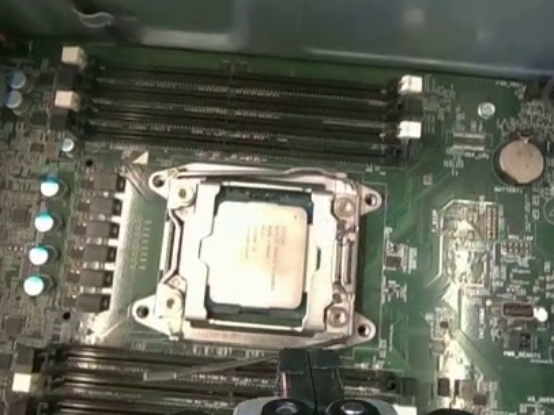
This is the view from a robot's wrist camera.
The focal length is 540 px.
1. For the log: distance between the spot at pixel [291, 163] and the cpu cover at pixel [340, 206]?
2.9 cm
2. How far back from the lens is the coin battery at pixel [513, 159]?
23.9 cm
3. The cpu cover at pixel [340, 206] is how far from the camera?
23.5 cm
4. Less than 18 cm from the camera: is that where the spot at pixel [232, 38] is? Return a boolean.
false
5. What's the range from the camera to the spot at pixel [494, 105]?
24.8 cm
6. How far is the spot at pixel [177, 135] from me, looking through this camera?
23.9 cm
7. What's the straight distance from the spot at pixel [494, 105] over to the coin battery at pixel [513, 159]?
2.8 cm
